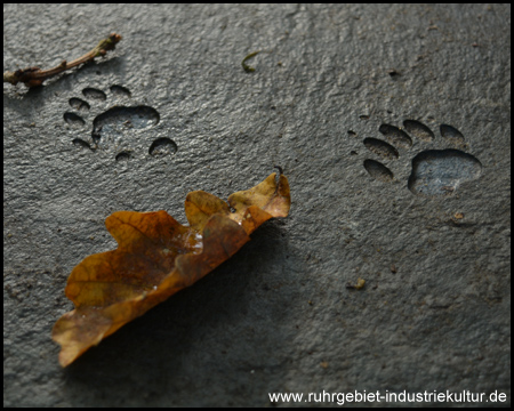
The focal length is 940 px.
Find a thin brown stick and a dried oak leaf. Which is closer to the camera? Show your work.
Thin brown stick: at (45, 74), depth ~ 36.9 cm
Dried oak leaf: at (160, 260), depth ~ 29.1 cm
Compare the depths: 29.1 < 36.9
Closer to the camera: dried oak leaf
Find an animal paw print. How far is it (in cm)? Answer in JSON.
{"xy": [426, 161], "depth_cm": 33.1}
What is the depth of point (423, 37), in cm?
39.3
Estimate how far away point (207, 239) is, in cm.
28.4
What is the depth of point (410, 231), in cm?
30.7
